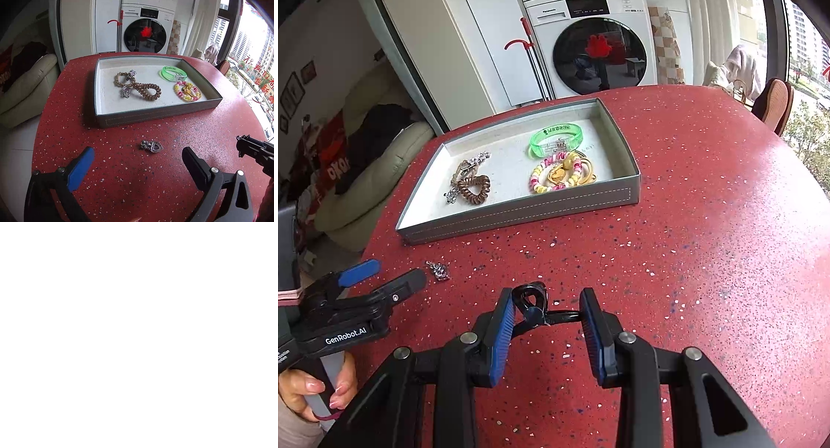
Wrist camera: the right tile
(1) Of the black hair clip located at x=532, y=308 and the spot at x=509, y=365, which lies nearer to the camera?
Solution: the black hair clip located at x=532, y=308
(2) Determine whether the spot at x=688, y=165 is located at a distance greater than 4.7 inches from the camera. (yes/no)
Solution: yes
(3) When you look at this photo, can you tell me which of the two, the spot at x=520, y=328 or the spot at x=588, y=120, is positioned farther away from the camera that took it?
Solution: the spot at x=588, y=120
